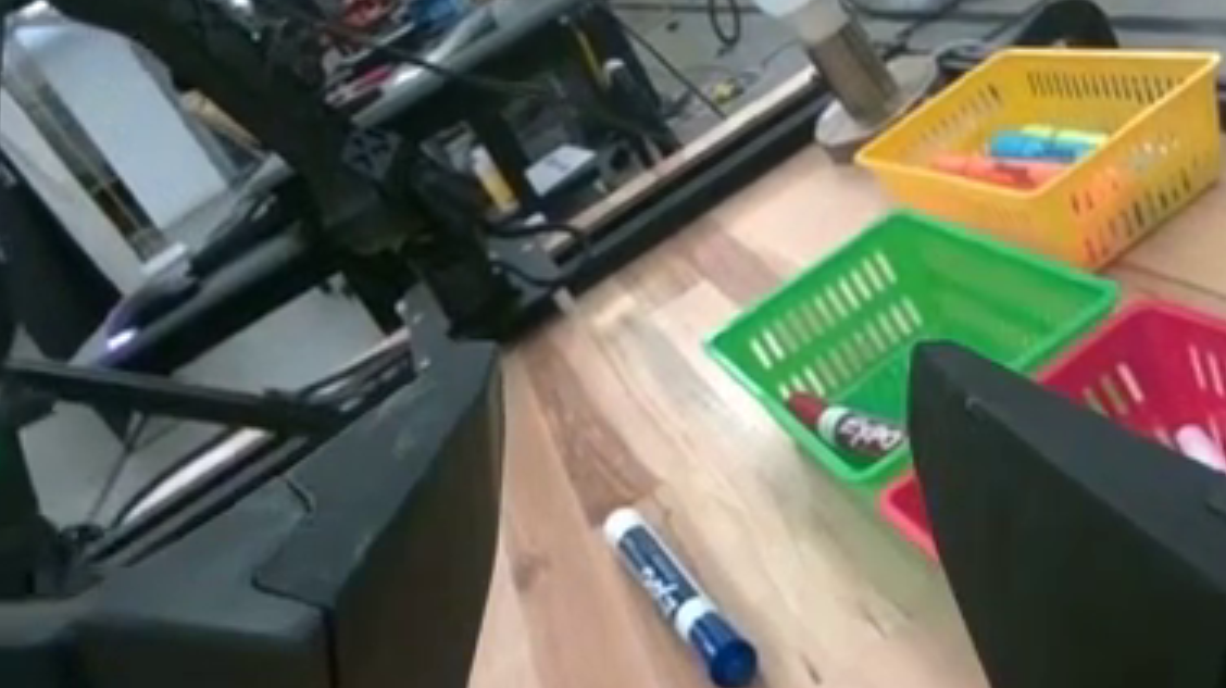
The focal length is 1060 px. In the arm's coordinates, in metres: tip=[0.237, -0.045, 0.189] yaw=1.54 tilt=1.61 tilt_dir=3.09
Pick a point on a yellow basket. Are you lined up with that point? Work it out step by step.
Yellow basket: at (1162, 125)
Spot straight below the gripper: below the image
Gap right in the image ≈ 0.174 m
Gap up in the image ≈ 0.337 m
Image right, in the arm's axes = (cos(yaw), sin(yaw)) = (cos(1.54), sin(1.54)) = (0.031, 1.000)
Image up, in the arm's axes = (-sin(yaw), cos(yaw)) = (-1.000, 0.031)
Move = gap right * image right + gap up * image up = 0.174 * (0.031, 1.000) + 0.337 * (-1.000, 0.031) = (-0.332, 0.184) m
New position = tip + move = (0.237, -0.045) + (-0.332, 0.184) = (-0.095, 0.139) m
Length of the move = sqrt((-0.332)^2 + 0.184^2) = 0.380 m
Lined up (within 0.02 m)? 0.380 >= 0.02, so no
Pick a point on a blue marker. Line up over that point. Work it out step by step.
Blue marker: at (647, 559)
Spot straight below the gripper: below the image
Gap right in the image ≈ -0.095 m
Gap up in the image ≈ 0.263 m
Image right, in the arm's axes = (cos(yaw), sin(yaw)) = (cos(1.54), sin(1.54)) = (0.031, 1.000)
Image up, in the arm's axes = (-sin(yaw), cos(yaw)) = (-1.000, 0.031)
Move = gap right * image right + gap up * image up = -0.095 * (0.031, 1.000) + 0.263 * (-1.000, 0.031) = (-0.266, -0.087) m
New position = tip + move = (0.237, -0.045) + (-0.266, -0.087) = (-0.029, -0.132) m
Length of the move = sqrt((-0.266)^2 + (-0.087)^2) = 0.280 m
Lined up before the move (within 0.02 m)? 0.280 >= 0.02, so no
